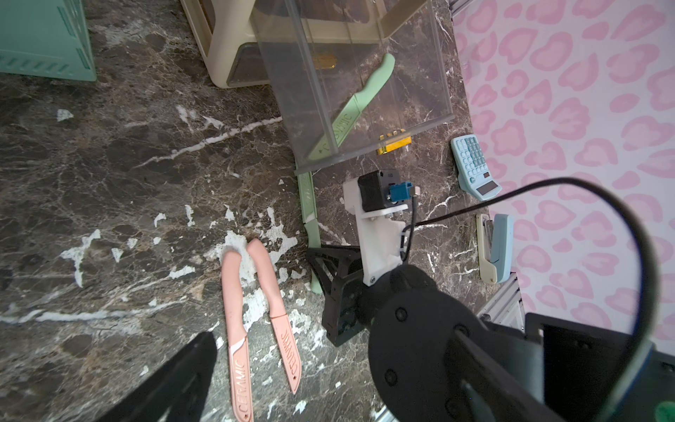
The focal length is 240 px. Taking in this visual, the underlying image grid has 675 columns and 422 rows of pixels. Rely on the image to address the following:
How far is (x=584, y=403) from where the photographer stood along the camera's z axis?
120 mm

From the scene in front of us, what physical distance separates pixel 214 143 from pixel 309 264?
0.556 ft

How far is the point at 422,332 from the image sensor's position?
0.116 m

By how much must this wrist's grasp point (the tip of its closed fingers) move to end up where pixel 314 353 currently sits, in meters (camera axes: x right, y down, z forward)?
(-0.019, 0.116, 0.198)

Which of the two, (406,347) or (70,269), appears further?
(70,269)

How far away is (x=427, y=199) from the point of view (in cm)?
46.5

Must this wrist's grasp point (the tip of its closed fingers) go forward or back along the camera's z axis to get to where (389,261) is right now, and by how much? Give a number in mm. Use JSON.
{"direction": "forward", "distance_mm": 115}

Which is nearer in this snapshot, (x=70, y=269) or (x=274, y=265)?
(x=70, y=269)

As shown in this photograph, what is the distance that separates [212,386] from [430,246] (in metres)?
0.394

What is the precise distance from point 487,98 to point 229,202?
745 mm

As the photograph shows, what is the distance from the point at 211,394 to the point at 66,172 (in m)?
0.221

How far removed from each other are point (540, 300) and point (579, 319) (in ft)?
0.260

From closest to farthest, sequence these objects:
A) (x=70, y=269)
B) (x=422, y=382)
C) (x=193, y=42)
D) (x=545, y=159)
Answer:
(x=422, y=382) → (x=70, y=269) → (x=193, y=42) → (x=545, y=159)

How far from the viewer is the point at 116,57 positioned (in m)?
0.213

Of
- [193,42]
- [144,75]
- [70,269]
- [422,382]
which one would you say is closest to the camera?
[422,382]

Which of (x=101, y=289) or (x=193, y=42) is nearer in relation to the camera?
(x=101, y=289)

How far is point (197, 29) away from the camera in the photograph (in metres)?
0.230

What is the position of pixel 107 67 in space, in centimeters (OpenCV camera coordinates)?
(-19.6, -11.9, 20.9)

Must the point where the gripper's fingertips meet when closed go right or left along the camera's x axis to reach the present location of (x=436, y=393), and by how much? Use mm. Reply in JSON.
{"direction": "right", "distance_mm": 48}

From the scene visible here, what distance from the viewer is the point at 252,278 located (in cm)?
26.0

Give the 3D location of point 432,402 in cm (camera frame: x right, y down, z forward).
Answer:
(4.5, 7.9, 10.4)

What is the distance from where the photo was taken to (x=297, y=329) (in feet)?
0.932

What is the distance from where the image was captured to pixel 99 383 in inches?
7.32

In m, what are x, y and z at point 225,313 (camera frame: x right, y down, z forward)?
(-0.105, 0.098, 0.238)

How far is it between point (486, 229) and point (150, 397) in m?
0.656

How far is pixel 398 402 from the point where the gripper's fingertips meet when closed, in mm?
49

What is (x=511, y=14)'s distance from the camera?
58.7 cm
